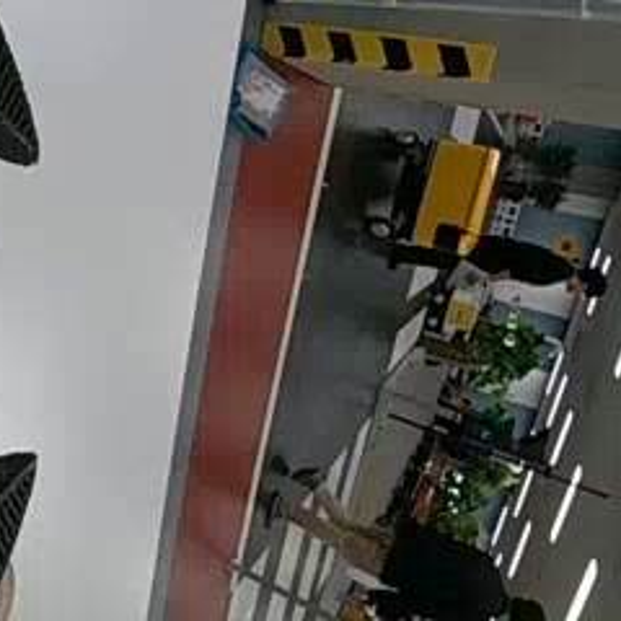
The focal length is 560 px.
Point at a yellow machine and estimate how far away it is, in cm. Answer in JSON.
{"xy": [433, 213], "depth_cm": 374.6}
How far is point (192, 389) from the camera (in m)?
2.335
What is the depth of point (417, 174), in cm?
393.9
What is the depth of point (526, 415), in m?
9.205
